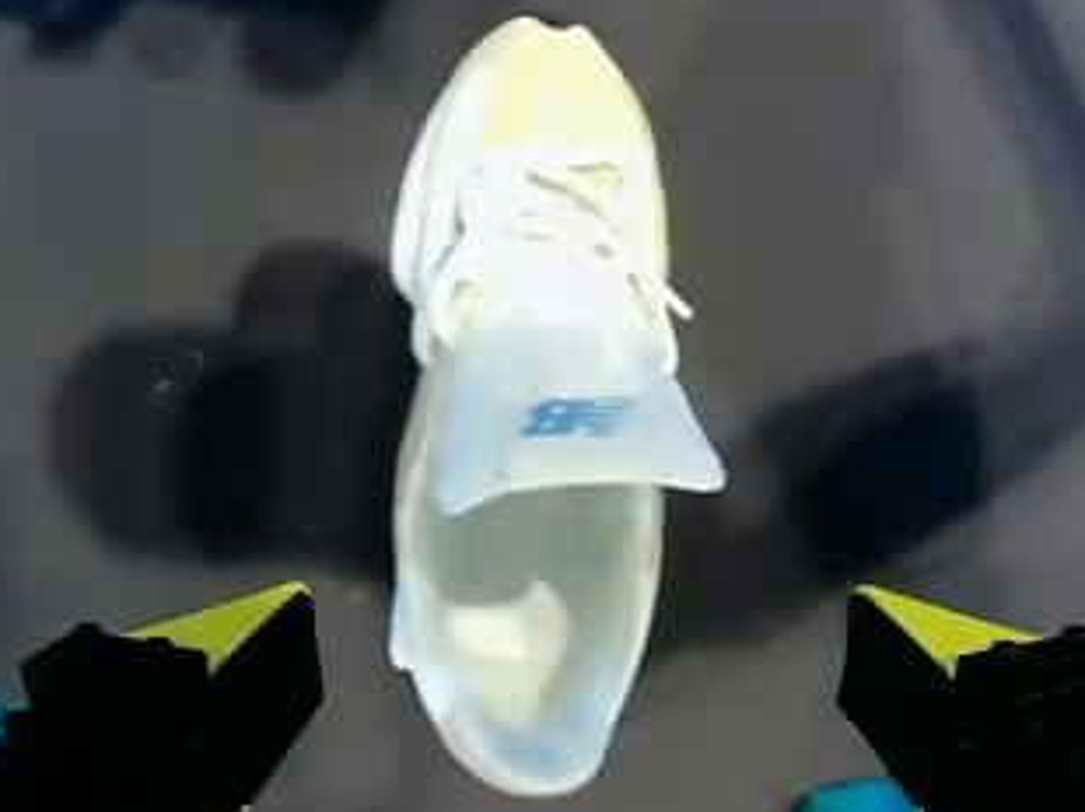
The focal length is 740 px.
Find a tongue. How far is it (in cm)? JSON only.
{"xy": [551, 404], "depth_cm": 17.1}
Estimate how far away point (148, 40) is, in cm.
28.0
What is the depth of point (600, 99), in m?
0.264
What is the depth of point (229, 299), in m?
0.289
